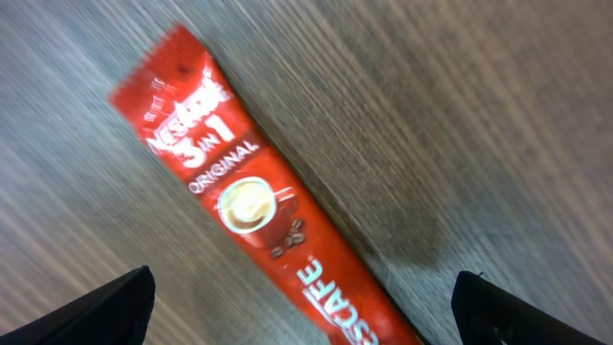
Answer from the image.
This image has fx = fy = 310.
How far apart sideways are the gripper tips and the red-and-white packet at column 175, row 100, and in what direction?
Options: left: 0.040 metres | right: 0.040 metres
left: 0.040 metres
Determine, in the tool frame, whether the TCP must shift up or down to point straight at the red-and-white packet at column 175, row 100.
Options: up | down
up
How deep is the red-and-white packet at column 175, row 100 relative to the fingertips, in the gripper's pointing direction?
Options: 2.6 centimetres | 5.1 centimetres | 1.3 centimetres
2.6 centimetres
